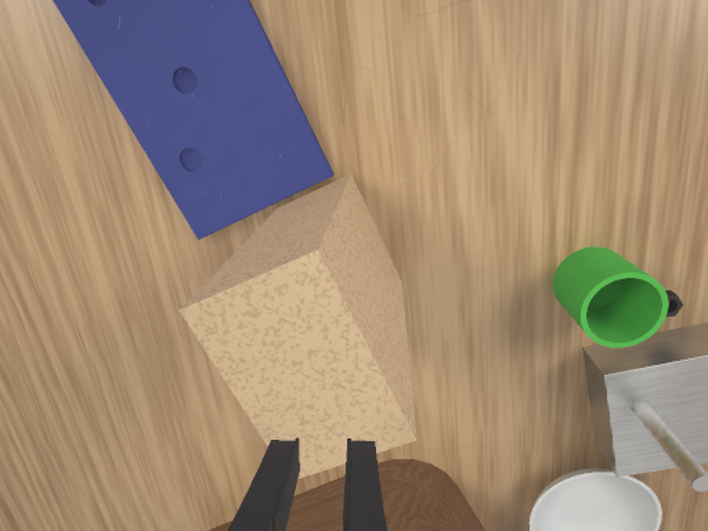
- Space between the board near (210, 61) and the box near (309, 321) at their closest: 0.4 cm
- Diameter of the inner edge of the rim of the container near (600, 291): 4.3 cm
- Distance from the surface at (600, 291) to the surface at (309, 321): 24.4 cm
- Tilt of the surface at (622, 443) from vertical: 90 degrees
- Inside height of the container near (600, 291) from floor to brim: 4.5 cm
